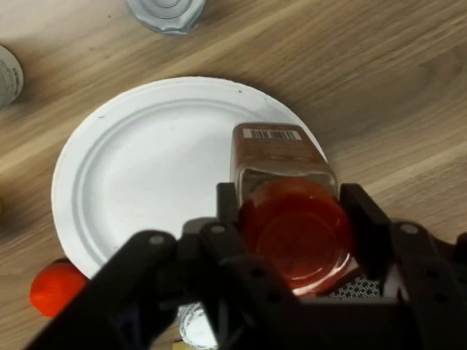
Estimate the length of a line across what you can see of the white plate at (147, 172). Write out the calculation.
Actual size: about 18.9 cm
Edge pixels: (55, 222), (266, 94)
Size in pixels = sqrt((266 - 55)^2 + (222 - 94)^2) = 247 px
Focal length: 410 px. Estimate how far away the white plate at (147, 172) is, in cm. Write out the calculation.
Distance from the camera = focal length * actual size / size in pixels = 410 * 18.9 / 247 = 31.4 cm
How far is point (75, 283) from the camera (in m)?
0.33
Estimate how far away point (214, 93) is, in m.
0.28
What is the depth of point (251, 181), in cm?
17.0
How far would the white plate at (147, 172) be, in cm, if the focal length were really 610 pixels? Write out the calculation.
Distance from the camera = focal length * actual size / size in pixels = 610 * 18.9 / 247 = 46.7 cm
